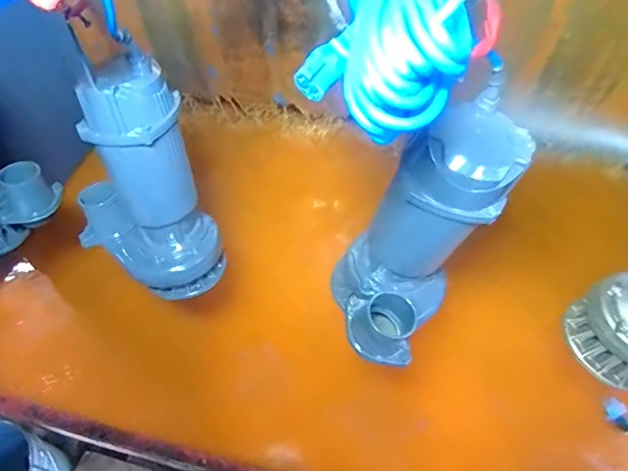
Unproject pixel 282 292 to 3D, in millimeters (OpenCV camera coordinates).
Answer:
(-107, 186, 1461)

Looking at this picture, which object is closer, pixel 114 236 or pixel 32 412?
pixel 114 236

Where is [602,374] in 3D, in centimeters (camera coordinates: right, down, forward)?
(43.9, 21.7, 72.9)

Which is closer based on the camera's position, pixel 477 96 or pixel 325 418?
pixel 477 96

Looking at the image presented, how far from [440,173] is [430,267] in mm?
183

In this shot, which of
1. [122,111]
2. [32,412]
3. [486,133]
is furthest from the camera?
[32,412]

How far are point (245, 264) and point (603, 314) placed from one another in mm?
1012

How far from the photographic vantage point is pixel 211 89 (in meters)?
1.526

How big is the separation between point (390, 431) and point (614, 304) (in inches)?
27.04

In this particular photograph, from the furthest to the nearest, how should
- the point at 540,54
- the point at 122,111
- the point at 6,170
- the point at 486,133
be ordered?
1. the point at 540,54
2. the point at 6,170
3. the point at 122,111
4. the point at 486,133

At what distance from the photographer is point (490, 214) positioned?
55.7cm

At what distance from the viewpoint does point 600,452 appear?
1.132 metres

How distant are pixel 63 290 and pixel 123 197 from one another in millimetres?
862

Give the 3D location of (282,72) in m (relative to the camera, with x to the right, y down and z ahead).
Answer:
(-0.105, -0.505, 1.456)

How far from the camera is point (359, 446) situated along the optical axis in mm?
1204

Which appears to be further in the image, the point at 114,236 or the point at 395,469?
the point at 395,469

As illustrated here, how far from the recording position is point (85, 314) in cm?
145.9

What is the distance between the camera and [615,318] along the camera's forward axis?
69.8 centimetres

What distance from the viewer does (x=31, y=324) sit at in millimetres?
1409

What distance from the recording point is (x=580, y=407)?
3.724ft

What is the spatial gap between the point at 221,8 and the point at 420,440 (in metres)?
1.282

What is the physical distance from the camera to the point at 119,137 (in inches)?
23.86
